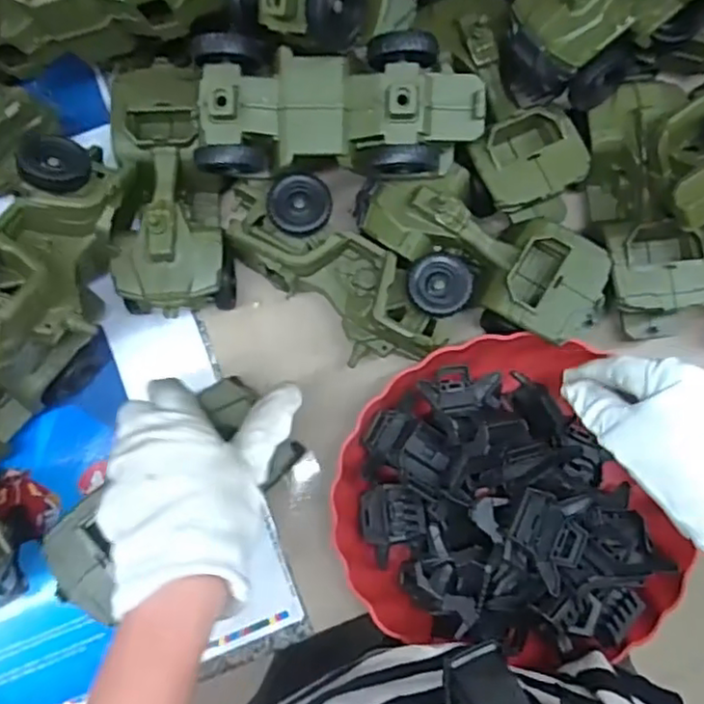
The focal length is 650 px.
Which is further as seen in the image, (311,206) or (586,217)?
(586,217)

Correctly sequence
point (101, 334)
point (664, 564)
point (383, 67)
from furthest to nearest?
1. point (101, 334)
2. point (664, 564)
3. point (383, 67)

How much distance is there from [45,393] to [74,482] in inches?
3.13

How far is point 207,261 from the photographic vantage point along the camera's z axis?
45.8 cm

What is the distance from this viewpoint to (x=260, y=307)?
0.520 m

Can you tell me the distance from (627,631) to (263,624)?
0.844 ft

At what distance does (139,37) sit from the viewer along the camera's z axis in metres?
0.452

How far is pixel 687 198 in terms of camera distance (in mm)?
418

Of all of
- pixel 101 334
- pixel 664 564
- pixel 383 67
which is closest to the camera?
pixel 383 67

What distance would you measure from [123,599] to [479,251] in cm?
31.6

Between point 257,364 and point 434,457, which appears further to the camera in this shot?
point 257,364

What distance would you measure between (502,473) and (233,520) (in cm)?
20.2

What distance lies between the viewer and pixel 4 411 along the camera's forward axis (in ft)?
1.571

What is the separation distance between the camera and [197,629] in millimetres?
333

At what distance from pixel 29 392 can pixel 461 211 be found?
0.325 metres

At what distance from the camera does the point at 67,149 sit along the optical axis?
0.439 meters

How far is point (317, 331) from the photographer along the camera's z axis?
1.685 feet

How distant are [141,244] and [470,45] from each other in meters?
0.274

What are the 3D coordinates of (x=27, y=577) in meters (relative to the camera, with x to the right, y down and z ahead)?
(-0.241, 0.167, 0.484)

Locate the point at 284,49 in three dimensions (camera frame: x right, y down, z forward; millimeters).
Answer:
(-43, -192, 414)

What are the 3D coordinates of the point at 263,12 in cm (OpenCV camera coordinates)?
(-5.5, -21.1, 40.4)

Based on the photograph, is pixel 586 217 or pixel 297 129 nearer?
pixel 297 129

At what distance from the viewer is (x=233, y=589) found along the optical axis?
34.4 cm
